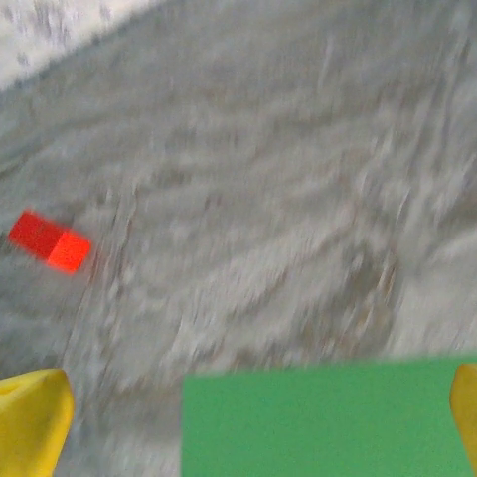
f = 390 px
To remove the small red block at pixel (50, 241) from the shot by discarding one half, right or left, which half goes?
left

Would a gripper starting at the left edge of the image have less or more risk of hitting the small red block at pixel (50, 241) than one at the right edge?
more

